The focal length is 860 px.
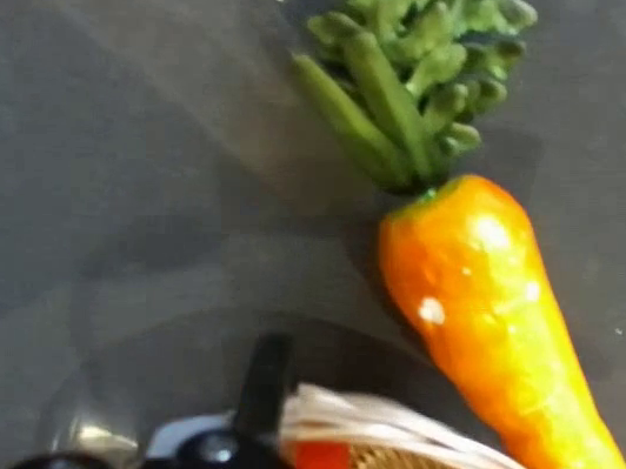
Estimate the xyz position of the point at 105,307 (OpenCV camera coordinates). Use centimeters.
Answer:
(-6.1, 2.2, 25.9)

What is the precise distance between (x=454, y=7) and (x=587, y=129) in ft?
0.165

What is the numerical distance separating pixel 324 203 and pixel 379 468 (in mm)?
74

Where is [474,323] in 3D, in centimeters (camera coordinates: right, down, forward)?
(4.0, 2.2, 21.2)

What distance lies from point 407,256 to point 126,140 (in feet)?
0.264

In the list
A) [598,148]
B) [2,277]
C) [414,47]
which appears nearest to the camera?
[414,47]

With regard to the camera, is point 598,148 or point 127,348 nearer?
point 598,148

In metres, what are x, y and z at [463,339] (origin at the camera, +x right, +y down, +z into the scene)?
(0.038, 0.026, 0.214)

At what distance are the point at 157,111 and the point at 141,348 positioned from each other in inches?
3.06

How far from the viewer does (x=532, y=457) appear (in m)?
0.224

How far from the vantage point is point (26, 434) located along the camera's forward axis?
0.937 ft

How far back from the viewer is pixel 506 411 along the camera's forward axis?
0.723 feet

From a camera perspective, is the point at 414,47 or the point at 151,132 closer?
the point at 414,47

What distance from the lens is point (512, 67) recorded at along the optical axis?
0.712 ft

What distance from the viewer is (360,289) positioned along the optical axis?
0.254 m

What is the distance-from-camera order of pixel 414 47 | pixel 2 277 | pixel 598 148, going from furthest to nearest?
pixel 2 277
pixel 598 148
pixel 414 47

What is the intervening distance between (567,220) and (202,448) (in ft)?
0.512

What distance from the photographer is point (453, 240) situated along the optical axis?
0.208m

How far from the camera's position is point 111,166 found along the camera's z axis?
9.32 inches

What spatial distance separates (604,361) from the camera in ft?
0.866

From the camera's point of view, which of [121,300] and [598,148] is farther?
[121,300]

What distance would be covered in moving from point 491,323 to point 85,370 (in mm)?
131

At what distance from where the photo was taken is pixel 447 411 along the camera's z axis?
0.274m
